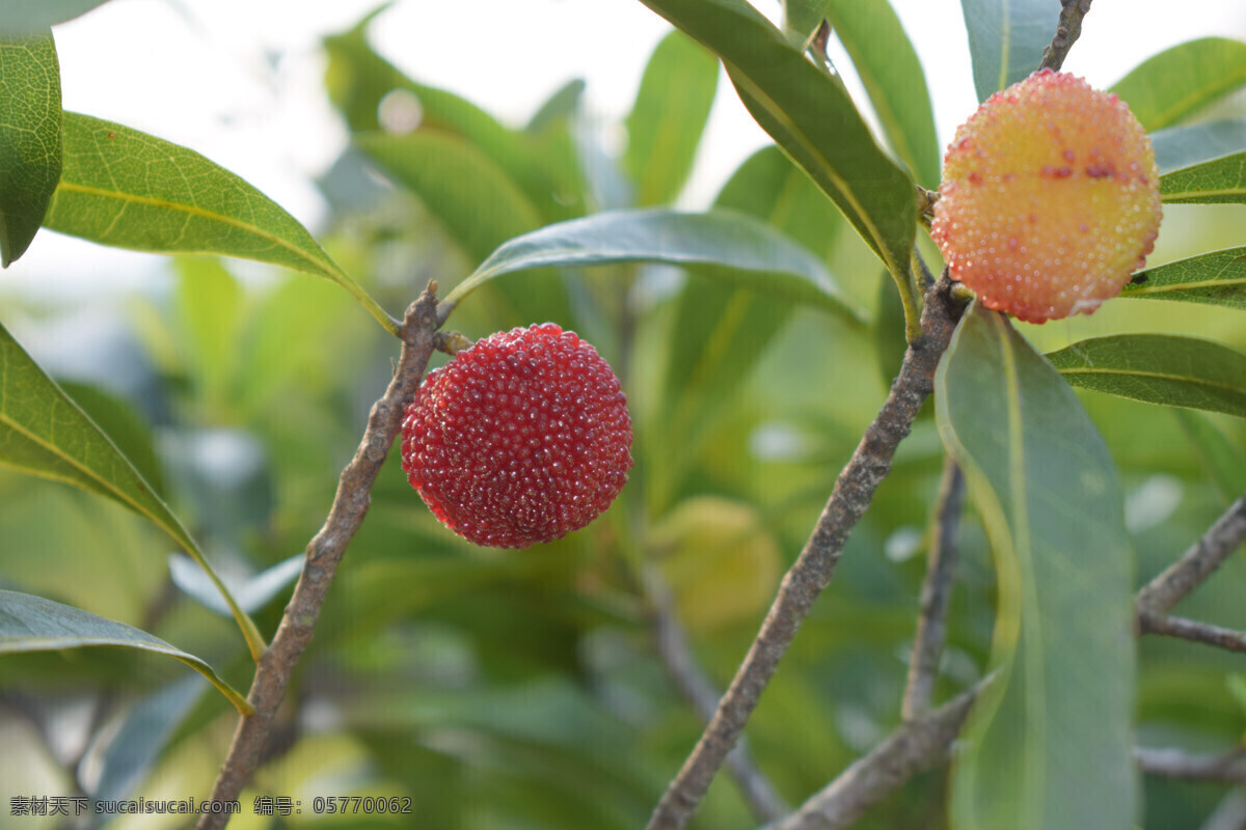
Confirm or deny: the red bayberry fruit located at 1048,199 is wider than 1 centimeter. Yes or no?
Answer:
yes
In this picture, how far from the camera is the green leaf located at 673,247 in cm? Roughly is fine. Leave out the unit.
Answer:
15
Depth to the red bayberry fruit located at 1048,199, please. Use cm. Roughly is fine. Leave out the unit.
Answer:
11
